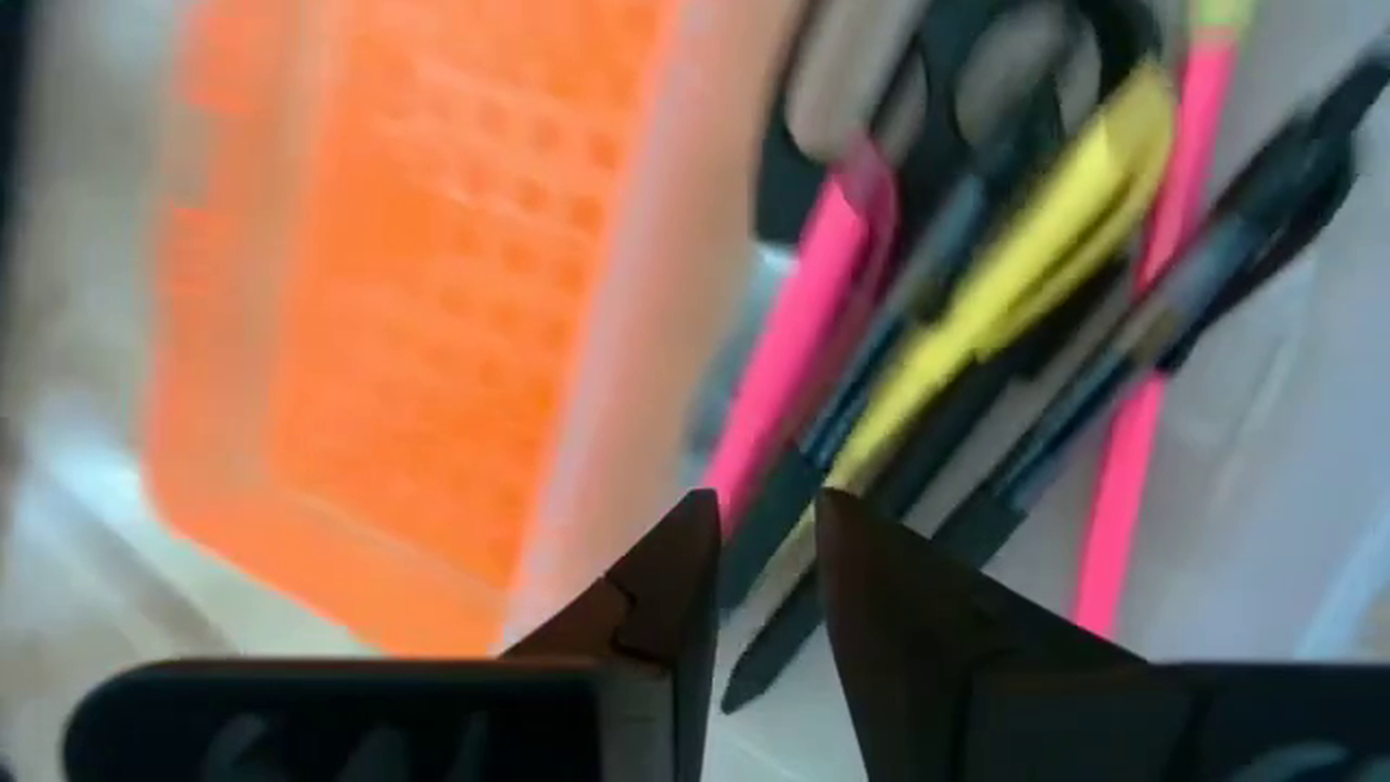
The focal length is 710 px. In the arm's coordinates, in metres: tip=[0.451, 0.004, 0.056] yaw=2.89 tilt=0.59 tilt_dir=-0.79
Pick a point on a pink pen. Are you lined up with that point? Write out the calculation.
Pink pen: pixel (837, 283)
Going straight down, the gripper lands at: (837, 478)
Error right in the image: about 0.000 m
Error up in the image: about 0.038 m
Image right, in the arm's axes = (cos(yaw), sin(yaw)) = (cos(2.89), sin(2.89)) = (-0.969, 0.249)
Image up, in the arm's axes = (-sin(yaw), cos(yaw)) = (-0.249, -0.969)
Move = error right * image right + error up * image up = 0.000 * (-0.969, 0.249) + 0.038 * (-0.249, -0.969) = (-0.009, -0.037) m
Goal = tip + move = (0.451, 0.004) + (-0.009, -0.037) = (0.442, -0.033) m
Distance to move = sqrt((-0.009)^2 + (-0.037)^2) = 0.038 m
Lined up (within 0.02 m)? 0.038 >= 0.02, so no
